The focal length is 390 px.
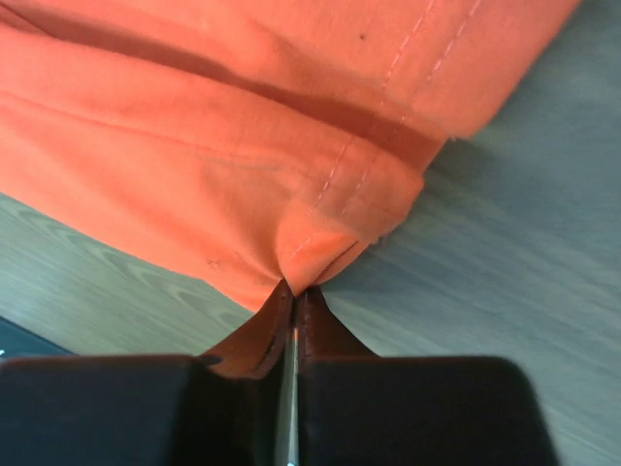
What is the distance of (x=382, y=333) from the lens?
6.25 inches

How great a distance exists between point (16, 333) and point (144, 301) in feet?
0.723

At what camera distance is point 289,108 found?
0.104m

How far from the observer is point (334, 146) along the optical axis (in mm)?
101

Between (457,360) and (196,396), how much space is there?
0.023 meters

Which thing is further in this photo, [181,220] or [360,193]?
[181,220]

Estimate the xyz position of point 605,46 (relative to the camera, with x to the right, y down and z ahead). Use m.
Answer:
(0.056, -0.036, 0.073)

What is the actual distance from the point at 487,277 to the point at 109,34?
133 millimetres

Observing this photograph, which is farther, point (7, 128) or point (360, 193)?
point (7, 128)

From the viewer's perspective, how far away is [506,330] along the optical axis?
134 mm

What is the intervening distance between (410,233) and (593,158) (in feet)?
0.162

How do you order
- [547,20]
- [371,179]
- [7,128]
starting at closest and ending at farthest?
1. [547,20]
2. [371,179]
3. [7,128]

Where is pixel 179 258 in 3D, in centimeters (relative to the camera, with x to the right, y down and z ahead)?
(-5.6, 1.0, 16.1)

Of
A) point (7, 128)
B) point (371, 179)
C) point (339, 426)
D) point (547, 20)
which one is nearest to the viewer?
point (339, 426)

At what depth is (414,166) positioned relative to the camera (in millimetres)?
101

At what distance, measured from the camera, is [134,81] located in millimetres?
111

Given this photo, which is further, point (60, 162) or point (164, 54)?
point (60, 162)

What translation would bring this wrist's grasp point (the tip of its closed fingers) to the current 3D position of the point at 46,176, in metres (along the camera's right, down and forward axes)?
(-0.103, -0.044, 0.005)

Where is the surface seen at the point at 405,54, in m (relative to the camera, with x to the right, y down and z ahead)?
(0.020, -0.040, 0.084)

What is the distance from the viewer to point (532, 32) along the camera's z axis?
73 millimetres

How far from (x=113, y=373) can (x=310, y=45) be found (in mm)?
82

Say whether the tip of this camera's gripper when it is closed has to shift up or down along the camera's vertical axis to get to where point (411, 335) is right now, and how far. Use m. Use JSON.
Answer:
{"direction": "down", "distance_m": 0.021}

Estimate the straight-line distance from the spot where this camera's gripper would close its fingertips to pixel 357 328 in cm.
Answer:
3.4

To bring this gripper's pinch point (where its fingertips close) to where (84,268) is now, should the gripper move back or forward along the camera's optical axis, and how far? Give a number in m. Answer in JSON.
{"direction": "forward", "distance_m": 0.060}

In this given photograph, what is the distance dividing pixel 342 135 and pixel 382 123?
0.036ft

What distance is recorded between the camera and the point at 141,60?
10.8cm

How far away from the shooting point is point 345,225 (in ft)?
0.365
